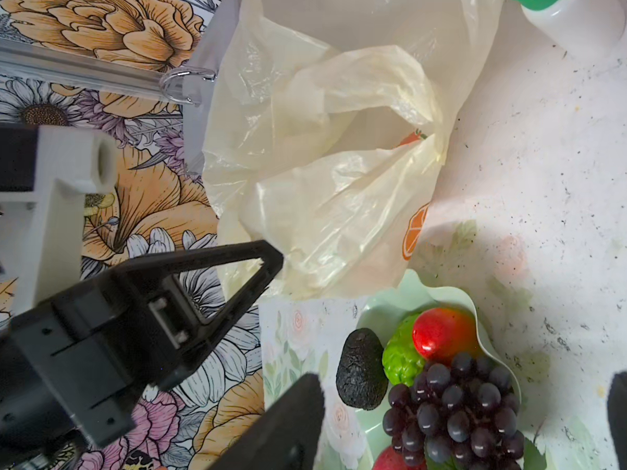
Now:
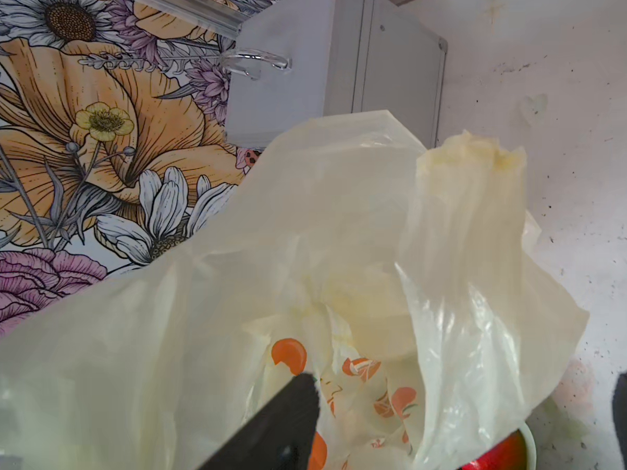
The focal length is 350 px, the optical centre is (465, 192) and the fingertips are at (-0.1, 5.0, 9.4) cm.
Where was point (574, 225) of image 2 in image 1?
[480, 124]
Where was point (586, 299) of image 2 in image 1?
[502, 180]
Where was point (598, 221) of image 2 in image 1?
[495, 111]
